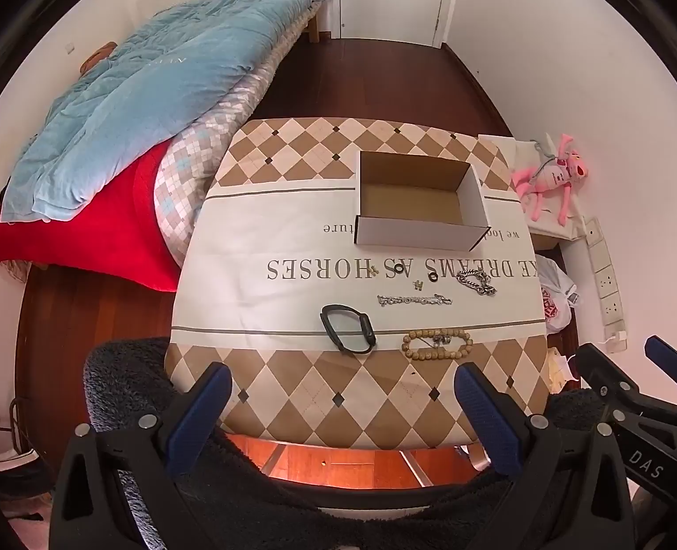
Find a blue quilt. Give the pixel, then the depth in inches.
[154, 96], 13.8 in
Where in the image can you see a pink plush toy?
[556, 175]
Does this frame include the table? Write 1 for yes and 0 for no.
1
Depth estimate for the empty open cardboard box, please.
16.1 in
